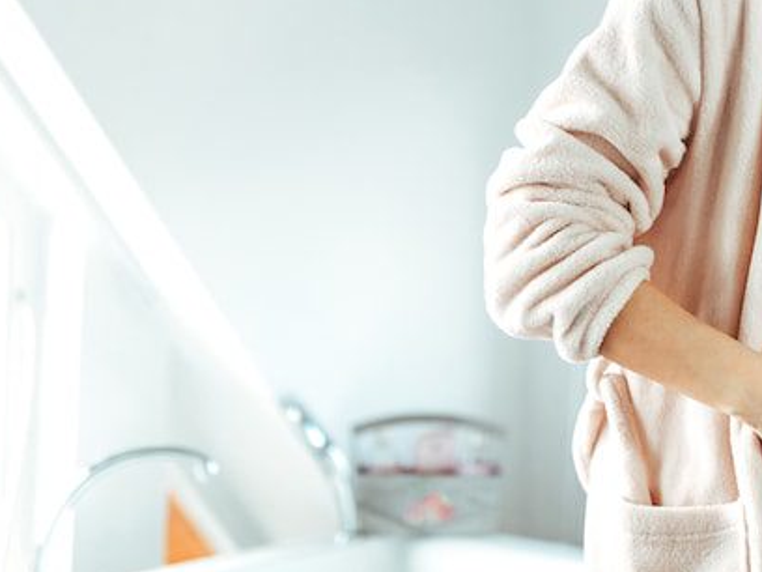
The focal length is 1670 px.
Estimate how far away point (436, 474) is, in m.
2.82
